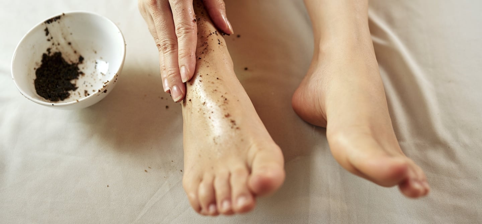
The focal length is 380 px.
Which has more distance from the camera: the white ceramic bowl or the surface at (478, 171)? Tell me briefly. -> Looks like the white ceramic bowl.
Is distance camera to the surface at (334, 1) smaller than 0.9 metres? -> yes
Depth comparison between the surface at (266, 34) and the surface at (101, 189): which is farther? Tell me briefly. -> The surface at (266, 34) is farther.
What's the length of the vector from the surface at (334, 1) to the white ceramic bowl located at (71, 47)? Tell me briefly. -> I'd say 0.281 metres.
